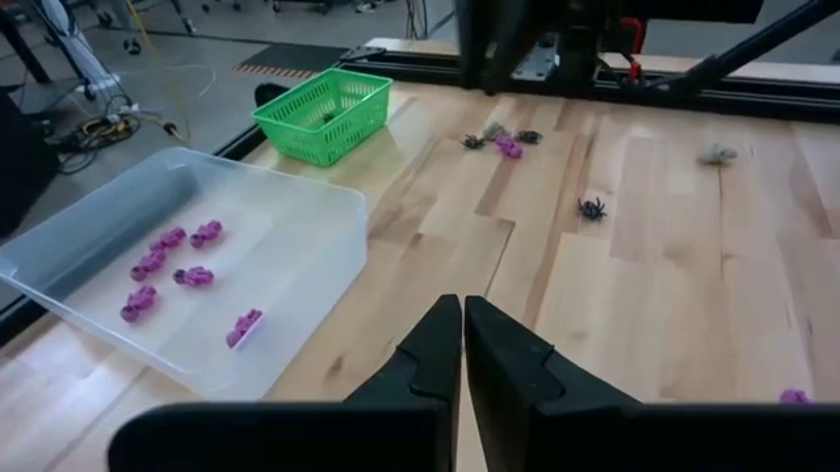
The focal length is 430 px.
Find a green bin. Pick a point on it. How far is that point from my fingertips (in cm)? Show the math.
Where the fingertips would meet: pixel (463, 314), depth ~ 11.0 cm
Green bin: pixel (345, 93), depth ~ 60.0 cm
Forward = object depth - fingertip depth = 60.0 - 11.0 = 49.0 cm
Right of the fingertips ~ -12.0 cm
Down from the fingertips ~ -22.6 cm
Total distance = sqrt(forward**2 + right**2 + down**2) = sqrt(49.0**2 + (-12.0)**2 + (-22.6)**2) = 55.3 cm
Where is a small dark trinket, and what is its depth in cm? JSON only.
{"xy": [526, 137], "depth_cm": 51.9}
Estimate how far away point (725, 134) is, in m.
0.493
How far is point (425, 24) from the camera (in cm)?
117.9
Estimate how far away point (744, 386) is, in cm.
27.6
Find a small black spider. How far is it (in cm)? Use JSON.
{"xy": [591, 209], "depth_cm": 41.2}
